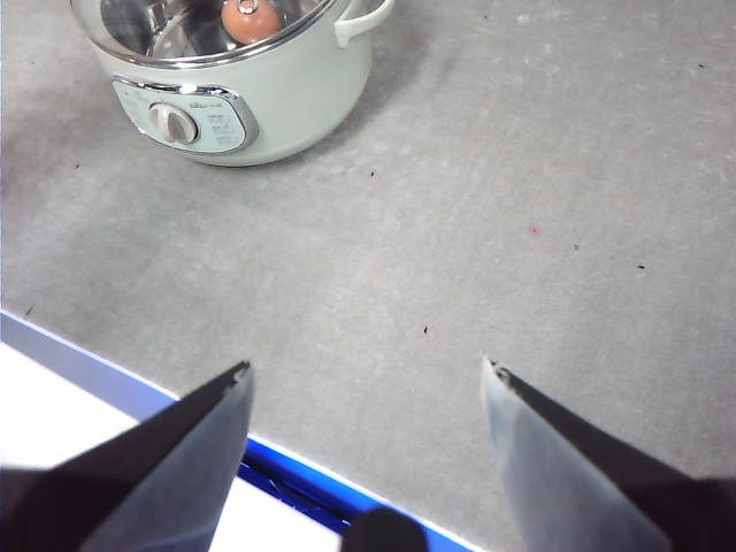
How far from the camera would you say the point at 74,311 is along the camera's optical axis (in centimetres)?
44.7

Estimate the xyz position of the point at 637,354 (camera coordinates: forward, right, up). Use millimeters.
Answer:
(393, 196, -61)

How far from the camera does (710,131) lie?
1.560ft

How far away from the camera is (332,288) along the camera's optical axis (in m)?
0.439

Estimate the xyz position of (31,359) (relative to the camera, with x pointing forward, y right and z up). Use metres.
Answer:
(0.429, -0.285, -0.070)

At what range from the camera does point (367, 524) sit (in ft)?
0.392

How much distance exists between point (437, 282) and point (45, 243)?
0.361 metres

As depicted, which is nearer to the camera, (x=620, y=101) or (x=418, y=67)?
(x=620, y=101)

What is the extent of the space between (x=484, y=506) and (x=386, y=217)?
0.245m

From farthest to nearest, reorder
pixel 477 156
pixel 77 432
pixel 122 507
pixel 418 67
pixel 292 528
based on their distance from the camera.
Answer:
pixel 418 67, pixel 477 156, pixel 77 432, pixel 292 528, pixel 122 507

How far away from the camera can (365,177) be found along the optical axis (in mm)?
487

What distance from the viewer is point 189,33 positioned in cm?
49.6

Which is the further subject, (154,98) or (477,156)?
(477,156)

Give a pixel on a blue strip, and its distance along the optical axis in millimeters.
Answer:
(289, 472), 384 millimeters

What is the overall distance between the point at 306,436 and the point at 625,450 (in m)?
0.325

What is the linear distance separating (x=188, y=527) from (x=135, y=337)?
14.90 inches

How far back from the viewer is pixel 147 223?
0.481 metres

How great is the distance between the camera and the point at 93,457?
3.22 inches
